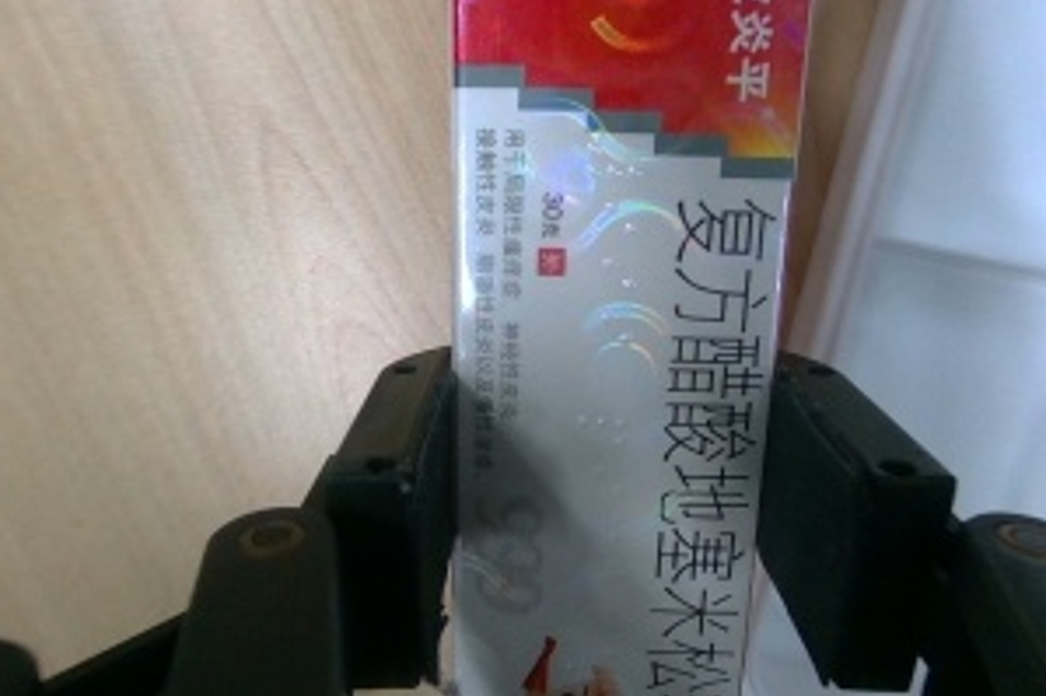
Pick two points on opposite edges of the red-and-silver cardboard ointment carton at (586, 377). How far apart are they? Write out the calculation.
Physical size ≈ 3.8 cm
Endpoints: (460, 377), (771, 377)
Size in the image = 771 - 460 = 311 px
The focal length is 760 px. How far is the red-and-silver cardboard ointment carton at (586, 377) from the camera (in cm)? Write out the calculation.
Depth = focal length * physical size / size in the image = 760 * 3.8 / 311 = 9.3 cm
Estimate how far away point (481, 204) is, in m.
0.090
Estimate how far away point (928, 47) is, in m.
0.166
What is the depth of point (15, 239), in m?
0.175
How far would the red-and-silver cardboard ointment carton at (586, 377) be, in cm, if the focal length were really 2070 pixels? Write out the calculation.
Depth = focal length * physical size / size in the image = 2070 * 3.8 / 311 = 25.3 cm
